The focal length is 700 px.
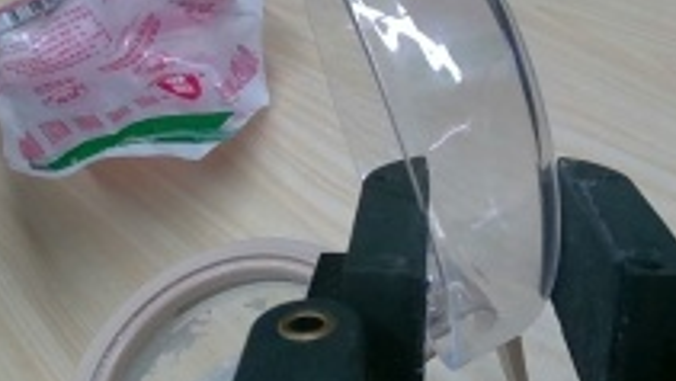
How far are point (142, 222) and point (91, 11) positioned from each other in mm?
131

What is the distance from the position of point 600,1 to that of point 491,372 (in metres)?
0.227

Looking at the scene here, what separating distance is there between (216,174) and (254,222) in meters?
0.039

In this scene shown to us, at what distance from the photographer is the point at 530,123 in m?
0.087

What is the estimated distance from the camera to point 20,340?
0.303 meters

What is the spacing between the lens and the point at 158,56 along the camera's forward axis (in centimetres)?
35.6

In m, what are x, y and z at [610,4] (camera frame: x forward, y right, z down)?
(0.361, 0.148, -0.101)

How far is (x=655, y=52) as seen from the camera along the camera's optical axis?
13.02 inches

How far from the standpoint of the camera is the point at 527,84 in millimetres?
87

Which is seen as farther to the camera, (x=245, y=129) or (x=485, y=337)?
(x=245, y=129)

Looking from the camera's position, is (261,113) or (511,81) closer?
(511,81)

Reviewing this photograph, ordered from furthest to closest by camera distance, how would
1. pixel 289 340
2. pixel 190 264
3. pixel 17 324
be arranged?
pixel 17 324 > pixel 190 264 > pixel 289 340

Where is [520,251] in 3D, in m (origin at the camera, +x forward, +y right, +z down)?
(0.088, 0.024, 0.008)

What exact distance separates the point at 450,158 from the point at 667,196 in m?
0.225

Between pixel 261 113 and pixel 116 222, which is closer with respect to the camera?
pixel 116 222

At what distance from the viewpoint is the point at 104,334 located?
0.177m

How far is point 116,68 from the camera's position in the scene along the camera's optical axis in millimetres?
361

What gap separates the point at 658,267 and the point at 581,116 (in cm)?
25.7

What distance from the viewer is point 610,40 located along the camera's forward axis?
343 mm

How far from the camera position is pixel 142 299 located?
0.182 meters

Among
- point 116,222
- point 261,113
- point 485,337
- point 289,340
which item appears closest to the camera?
point 289,340

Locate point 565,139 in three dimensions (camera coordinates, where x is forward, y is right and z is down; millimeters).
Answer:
(307, 104, -23)

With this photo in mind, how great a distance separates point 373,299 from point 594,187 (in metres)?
0.036
